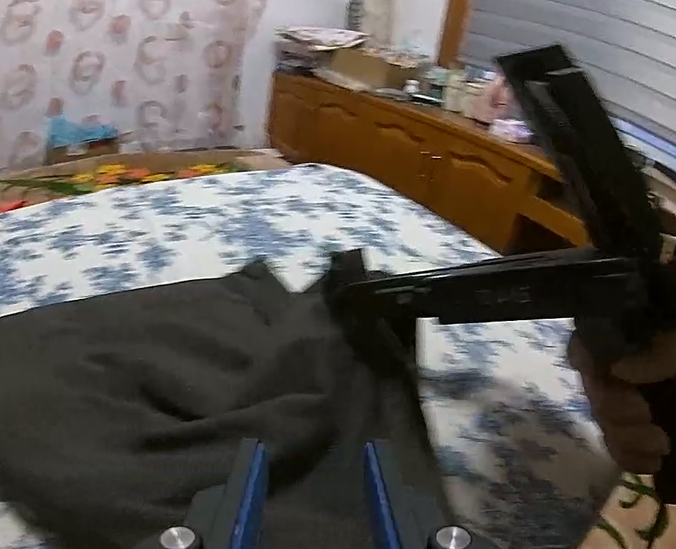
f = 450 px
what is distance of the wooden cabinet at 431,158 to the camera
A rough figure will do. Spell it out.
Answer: five feet
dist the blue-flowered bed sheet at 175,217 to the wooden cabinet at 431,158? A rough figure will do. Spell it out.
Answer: four feet
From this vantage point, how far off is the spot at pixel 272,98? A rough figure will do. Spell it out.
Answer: eight feet
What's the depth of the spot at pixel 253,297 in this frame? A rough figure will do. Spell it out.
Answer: one foot
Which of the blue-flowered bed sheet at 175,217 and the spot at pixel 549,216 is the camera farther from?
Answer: the spot at pixel 549,216
